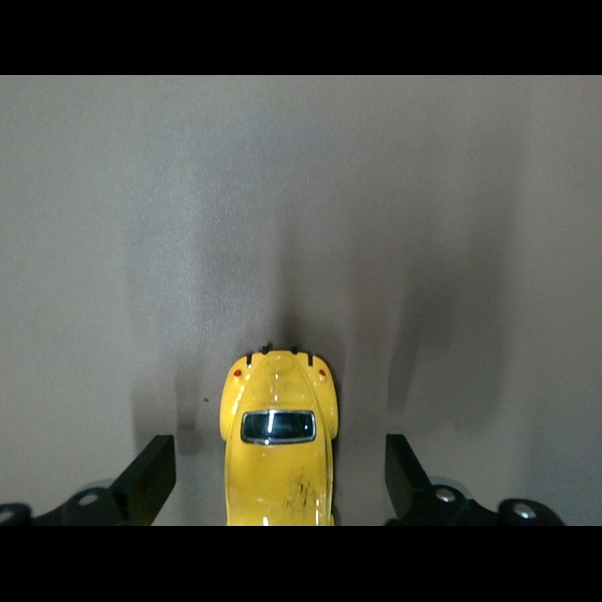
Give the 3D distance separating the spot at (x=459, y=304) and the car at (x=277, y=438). ~3.6 inches
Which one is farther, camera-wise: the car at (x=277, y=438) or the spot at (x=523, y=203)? the spot at (x=523, y=203)
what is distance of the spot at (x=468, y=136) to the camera ~5.7 inches
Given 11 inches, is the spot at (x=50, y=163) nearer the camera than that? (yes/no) yes
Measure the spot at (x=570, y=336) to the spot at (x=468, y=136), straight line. ~3.8 inches
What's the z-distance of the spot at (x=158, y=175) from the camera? ~5.5 inches
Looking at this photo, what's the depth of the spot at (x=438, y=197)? ~5.8 inches
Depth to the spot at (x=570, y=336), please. ~6.2 inches
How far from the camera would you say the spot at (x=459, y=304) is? ~6.0 inches
